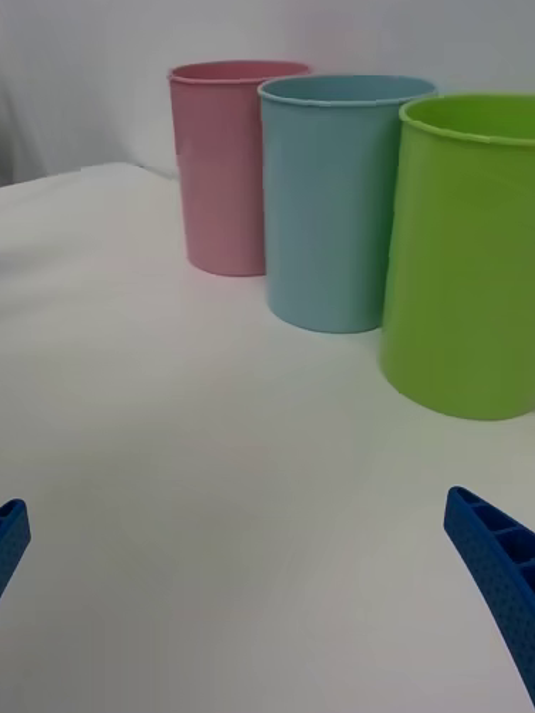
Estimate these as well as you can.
Can you tell how far pixel [290, 314] is from the camera, in centimetres? No need to be exact. 59 cm
Can you tell how far pixel [372, 357] is from the camera, in centimetres? No need to be exact. 54 cm
Can you tell how far pixel [335, 506] is from the camera, in centimetres? No need to be exact. 39 cm
Can you tell how far pixel [258, 235] is from the camera, in centimetres? No need to be exact. 65 cm
